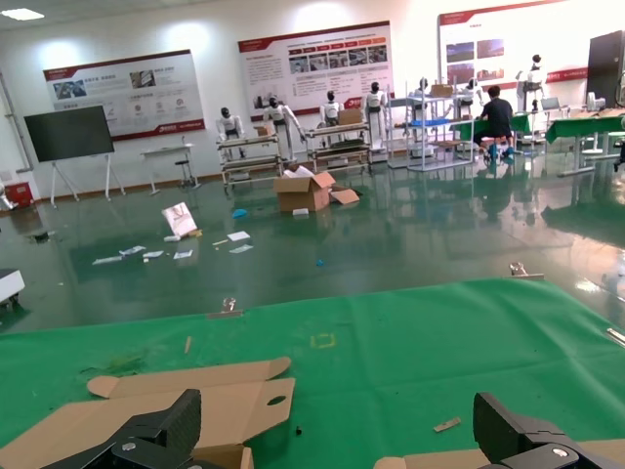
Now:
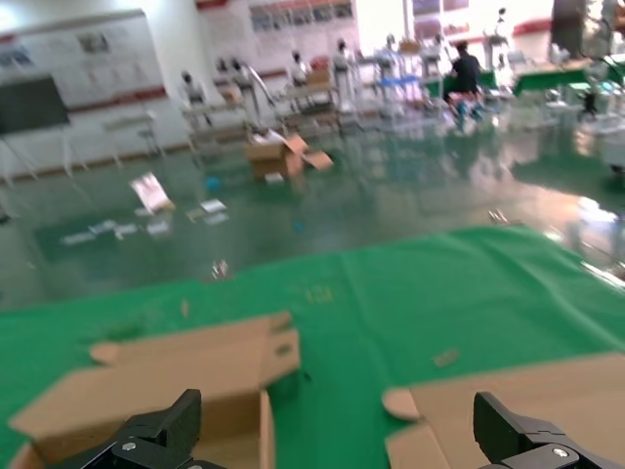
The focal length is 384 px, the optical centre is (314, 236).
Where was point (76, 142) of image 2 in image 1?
[118, 168]
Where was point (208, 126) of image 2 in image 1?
[241, 159]
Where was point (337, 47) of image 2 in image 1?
[370, 88]
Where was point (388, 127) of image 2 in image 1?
[417, 167]
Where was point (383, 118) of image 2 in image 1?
[413, 158]
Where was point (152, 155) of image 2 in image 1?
[187, 184]
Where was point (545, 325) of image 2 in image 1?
[560, 397]
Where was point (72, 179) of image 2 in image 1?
[110, 202]
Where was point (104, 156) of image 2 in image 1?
[141, 183]
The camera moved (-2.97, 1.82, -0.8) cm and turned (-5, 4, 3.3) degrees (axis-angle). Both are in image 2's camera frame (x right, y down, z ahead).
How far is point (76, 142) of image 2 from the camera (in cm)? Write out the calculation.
Match in image 1: (118, 168)
Lens distortion: small
With the camera's turn undone = (118, 168) rotated by (5, -4, -3.3) degrees = (74, 142)
Disparity in x = 74 - 76 = -2 px, too small to triangulate
Depth ~ 593.3 cm
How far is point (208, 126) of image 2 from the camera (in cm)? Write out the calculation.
Match in image 1: (241, 159)
Lens distortion: small
With the camera's turn undone = (241, 159) rotated by (5, -4, -3.3) degrees = (205, 127)
Disparity in x = 205 - 208 = -3 px, too small to triangulate
Depth ~ 625.3 cm
